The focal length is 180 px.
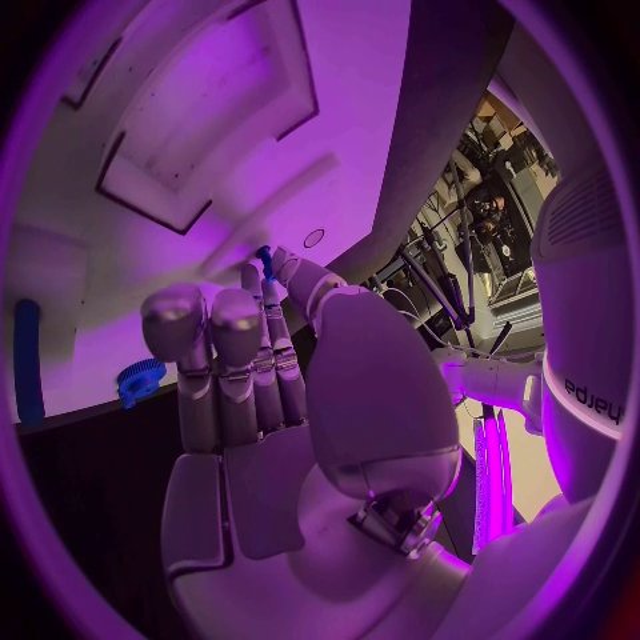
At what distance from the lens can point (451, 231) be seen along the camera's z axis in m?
2.268

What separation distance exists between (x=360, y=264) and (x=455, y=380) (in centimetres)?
34.5

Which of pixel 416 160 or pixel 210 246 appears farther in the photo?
pixel 416 160

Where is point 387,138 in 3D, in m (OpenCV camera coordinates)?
(0.052, -0.106, 0.099)

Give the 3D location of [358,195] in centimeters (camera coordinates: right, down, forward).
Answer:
(3.9, -9.0, 14.6)

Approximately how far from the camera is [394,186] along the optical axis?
17.0 centimetres

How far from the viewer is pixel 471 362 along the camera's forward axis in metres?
0.360

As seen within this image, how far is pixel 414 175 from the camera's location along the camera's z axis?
6.69 inches

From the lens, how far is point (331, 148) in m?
0.087

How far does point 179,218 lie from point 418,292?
1.637 meters

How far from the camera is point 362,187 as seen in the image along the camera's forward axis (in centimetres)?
13.8

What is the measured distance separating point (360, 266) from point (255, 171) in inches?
13.57

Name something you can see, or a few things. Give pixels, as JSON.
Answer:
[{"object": "gear", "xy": [138, 380]}]

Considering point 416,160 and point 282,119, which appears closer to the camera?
point 282,119

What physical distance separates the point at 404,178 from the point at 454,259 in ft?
10.134

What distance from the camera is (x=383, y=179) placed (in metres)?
0.147

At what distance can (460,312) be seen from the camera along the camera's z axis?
555 mm

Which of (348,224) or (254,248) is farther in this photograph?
(348,224)
